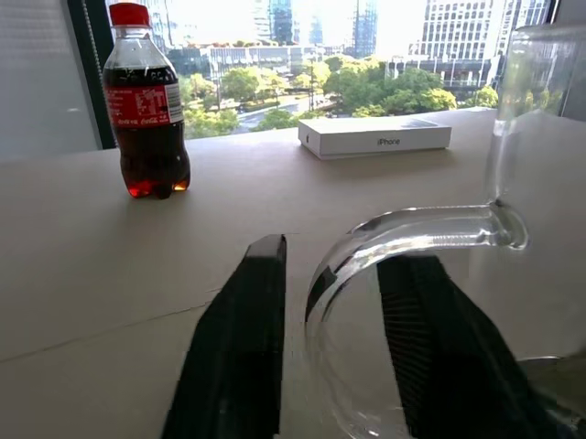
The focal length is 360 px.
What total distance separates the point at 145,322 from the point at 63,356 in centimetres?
3.3

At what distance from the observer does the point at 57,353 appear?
146mm

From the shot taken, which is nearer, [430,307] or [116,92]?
[430,307]

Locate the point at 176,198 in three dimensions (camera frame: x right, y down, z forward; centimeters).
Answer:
(-10.3, -1.9, 30.6)

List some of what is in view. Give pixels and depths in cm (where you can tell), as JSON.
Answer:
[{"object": "clear handle", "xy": [412, 230]}, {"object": "white phone box", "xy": [375, 136], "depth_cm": 42.2}]

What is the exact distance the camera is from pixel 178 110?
0.300 metres

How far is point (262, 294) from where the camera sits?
0.069 m

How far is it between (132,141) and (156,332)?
19.0 centimetres

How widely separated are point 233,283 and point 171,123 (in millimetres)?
259

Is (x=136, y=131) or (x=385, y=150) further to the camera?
(x=385, y=150)

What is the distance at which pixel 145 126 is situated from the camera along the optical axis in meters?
0.287

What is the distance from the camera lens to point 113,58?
0.275m

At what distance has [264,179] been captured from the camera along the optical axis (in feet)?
1.140

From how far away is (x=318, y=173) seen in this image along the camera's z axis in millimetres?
363

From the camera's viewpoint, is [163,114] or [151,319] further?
[163,114]

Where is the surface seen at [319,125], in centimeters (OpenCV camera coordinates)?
(2.5, -11.8, 45.2)

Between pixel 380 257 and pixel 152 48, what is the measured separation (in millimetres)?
279

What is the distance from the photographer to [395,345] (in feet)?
0.250
